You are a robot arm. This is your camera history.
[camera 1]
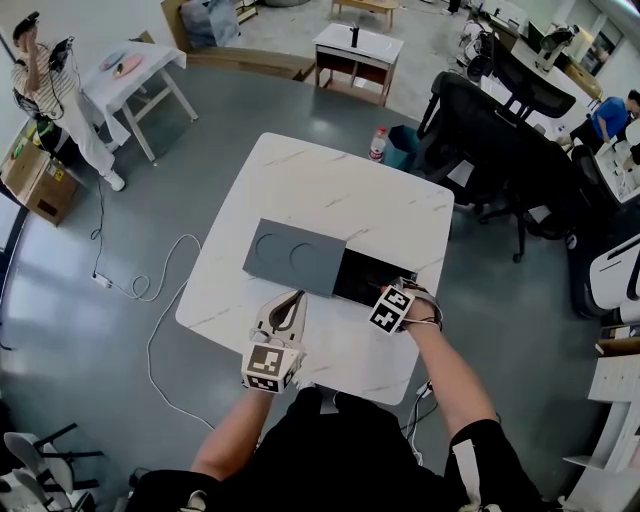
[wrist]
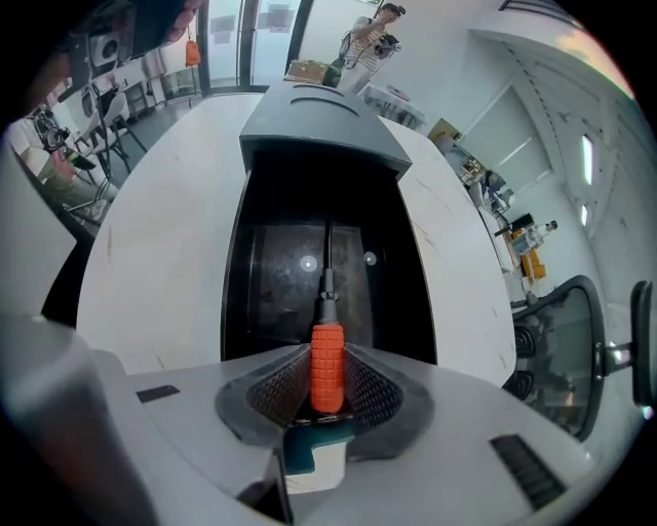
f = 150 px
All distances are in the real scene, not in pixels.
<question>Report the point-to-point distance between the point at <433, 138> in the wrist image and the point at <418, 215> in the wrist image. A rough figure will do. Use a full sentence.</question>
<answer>The 3D distance between the point at <433, 138> in the wrist image and the point at <418, 215> in the wrist image comes to 3.84 m.</answer>
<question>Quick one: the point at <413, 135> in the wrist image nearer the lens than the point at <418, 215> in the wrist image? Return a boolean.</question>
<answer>False</answer>
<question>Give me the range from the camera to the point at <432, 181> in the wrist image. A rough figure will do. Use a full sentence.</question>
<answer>The camera is separated from the point at <432, 181> in the wrist image by 0.28 m.</answer>
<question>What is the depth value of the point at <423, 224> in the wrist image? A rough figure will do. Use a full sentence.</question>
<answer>Looking through the camera, the point at <423, 224> in the wrist image is about 0.22 m away.</answer>
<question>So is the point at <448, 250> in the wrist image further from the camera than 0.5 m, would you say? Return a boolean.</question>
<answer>False</answer>
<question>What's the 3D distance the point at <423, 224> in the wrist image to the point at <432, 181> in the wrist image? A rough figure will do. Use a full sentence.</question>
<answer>A string stretched from the point at <423, 224> in the wrist image to the point at <432, 181> in the wrist image would measure 0.15 m.</answer>
